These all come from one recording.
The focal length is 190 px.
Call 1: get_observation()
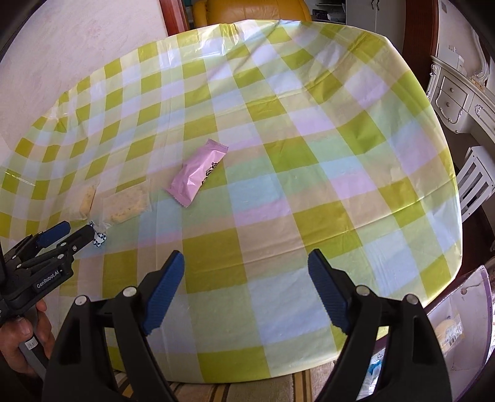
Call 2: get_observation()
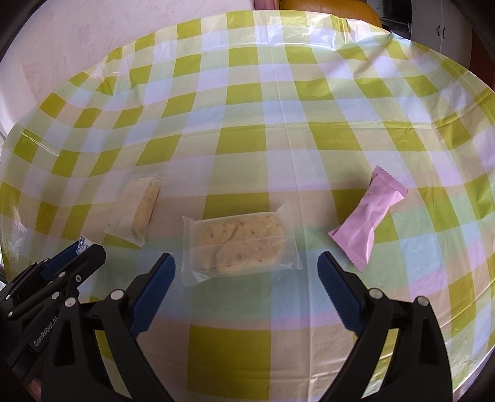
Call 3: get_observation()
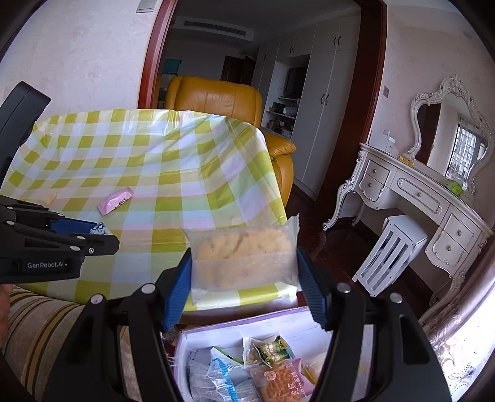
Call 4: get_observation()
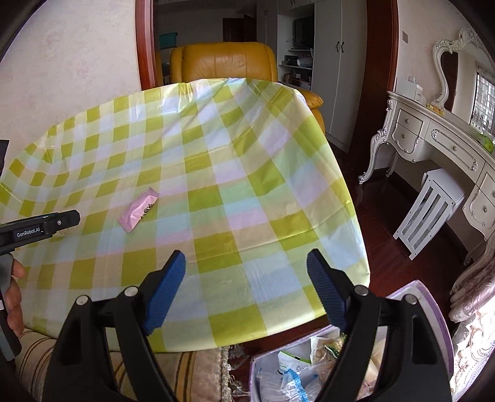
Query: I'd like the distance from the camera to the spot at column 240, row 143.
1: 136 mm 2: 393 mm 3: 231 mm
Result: 2
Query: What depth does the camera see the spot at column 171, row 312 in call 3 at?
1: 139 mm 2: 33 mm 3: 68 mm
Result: 3
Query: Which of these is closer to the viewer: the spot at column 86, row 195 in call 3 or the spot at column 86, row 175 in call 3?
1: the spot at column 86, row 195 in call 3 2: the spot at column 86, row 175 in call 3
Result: 1
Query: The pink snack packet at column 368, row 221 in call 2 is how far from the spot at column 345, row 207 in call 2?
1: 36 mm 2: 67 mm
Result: 1
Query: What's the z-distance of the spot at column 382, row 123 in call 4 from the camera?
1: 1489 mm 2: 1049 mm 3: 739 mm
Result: 2
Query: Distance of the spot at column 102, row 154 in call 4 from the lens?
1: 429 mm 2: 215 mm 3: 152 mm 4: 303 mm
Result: 1
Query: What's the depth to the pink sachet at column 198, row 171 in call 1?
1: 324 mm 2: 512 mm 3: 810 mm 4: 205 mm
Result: 4
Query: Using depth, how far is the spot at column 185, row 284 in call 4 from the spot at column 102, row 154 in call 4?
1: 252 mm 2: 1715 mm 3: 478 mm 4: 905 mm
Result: 3
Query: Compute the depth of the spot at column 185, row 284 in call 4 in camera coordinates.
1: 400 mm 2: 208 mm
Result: 2
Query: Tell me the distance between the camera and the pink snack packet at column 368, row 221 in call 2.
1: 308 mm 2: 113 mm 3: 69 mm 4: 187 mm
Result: 2
